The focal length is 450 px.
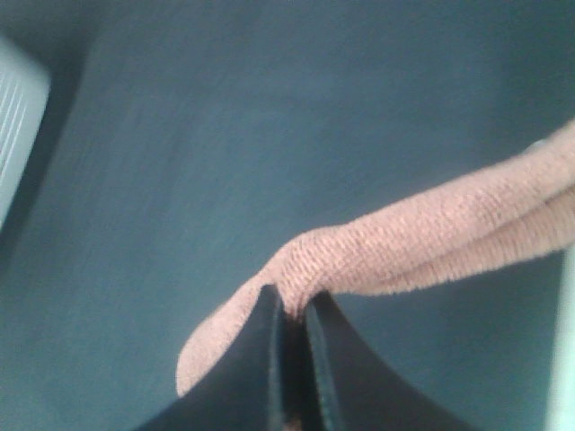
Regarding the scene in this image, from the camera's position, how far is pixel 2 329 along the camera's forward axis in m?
0.46
